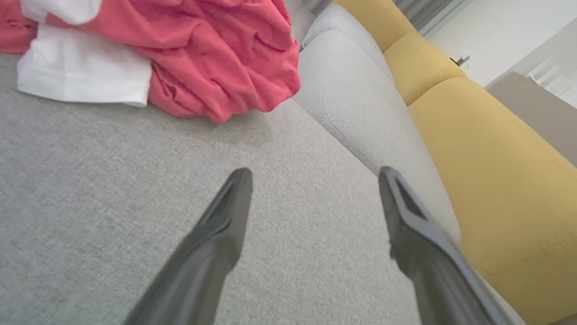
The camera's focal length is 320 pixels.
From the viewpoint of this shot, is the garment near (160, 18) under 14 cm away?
No.

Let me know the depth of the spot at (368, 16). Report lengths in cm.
263.2 cm, roughly.

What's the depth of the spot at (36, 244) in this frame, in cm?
Depth: 14.9 cm.

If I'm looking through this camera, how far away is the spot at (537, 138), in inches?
It's about 37.2 in away.

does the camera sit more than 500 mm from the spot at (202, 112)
No.

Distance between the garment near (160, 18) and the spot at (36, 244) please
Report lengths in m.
0.154 m

